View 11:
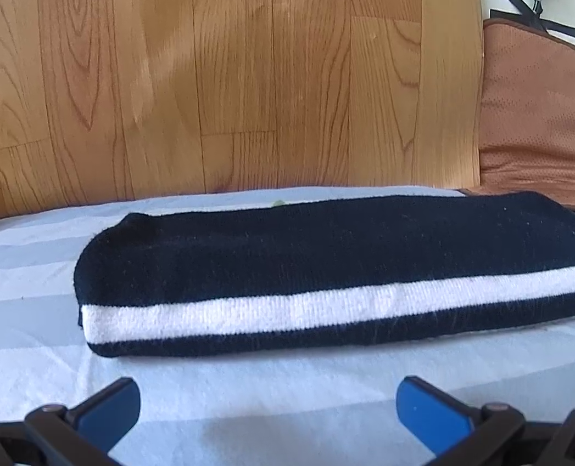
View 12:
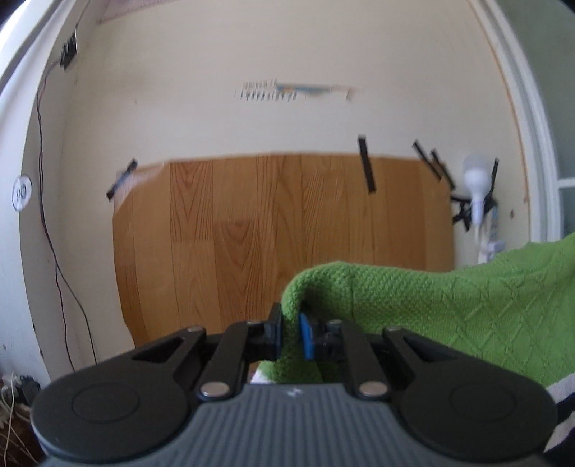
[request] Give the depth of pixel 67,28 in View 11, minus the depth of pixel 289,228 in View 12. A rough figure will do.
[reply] -165 mm.
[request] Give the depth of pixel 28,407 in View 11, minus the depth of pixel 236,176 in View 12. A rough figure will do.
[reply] -357 mm.
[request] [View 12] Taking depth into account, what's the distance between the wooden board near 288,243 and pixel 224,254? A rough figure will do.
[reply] 130 mm.
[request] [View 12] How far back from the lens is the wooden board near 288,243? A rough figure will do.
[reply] 540 mm.
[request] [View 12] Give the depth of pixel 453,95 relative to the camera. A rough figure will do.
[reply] 556 mm.
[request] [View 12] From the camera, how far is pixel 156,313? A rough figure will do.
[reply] 525 mm.
